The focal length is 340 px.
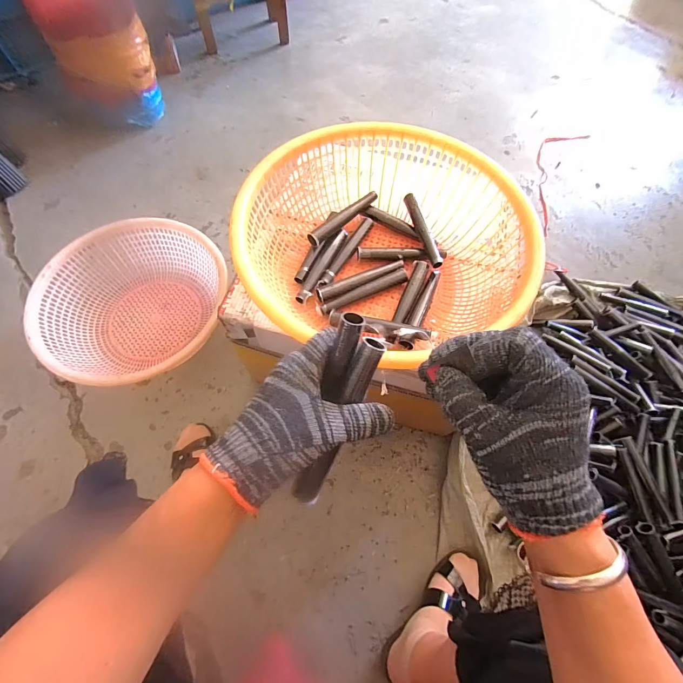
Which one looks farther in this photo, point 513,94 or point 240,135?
point 513,94

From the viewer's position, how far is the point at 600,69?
1337 mm

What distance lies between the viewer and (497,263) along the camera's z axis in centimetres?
51.5

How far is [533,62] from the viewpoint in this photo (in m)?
1.367

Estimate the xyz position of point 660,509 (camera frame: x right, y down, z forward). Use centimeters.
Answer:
(56.7, 30.0, 60.7)

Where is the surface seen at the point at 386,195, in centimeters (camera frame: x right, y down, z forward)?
(8.1, -26.2, 61.0)

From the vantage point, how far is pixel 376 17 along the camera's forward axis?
1.401 meters

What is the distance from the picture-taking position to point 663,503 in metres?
0.608

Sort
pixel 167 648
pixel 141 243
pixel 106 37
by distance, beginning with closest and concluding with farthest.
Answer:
pixel 167 648, pixel 141 243, pixel 106 37

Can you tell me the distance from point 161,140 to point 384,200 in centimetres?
89.6

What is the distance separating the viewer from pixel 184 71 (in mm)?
1245

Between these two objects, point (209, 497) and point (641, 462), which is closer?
point (209, 497)

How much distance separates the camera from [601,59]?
135.7 cm

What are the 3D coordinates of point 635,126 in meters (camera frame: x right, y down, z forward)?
(1.033, -0.756, 1.196)

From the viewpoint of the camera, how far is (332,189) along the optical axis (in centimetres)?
58.9

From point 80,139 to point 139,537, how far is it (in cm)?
136.5

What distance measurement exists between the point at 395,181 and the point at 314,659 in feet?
2.701

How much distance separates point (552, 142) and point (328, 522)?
1364 millimetres

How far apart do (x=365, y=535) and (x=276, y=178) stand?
2.159ft

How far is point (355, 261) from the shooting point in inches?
22.31

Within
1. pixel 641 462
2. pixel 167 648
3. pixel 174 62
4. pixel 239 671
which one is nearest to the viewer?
pixel 167 648

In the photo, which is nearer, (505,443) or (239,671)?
(505,443)
